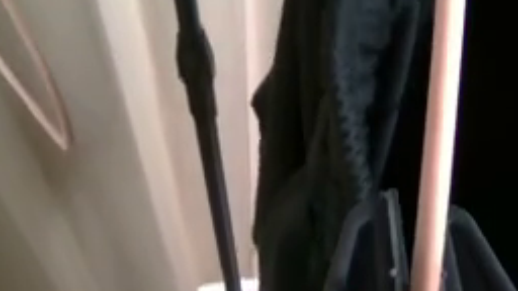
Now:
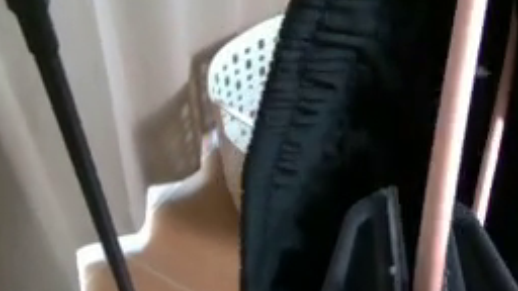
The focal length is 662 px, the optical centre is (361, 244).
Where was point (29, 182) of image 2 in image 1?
[167, 223]
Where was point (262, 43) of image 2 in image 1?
hidden
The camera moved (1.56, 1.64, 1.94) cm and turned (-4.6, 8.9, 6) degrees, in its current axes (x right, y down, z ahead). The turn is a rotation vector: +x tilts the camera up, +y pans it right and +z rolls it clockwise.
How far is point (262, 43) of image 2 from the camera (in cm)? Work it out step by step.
Same point in image 1: hidden, so can't triangulate
Depth ~ 133.8 cm
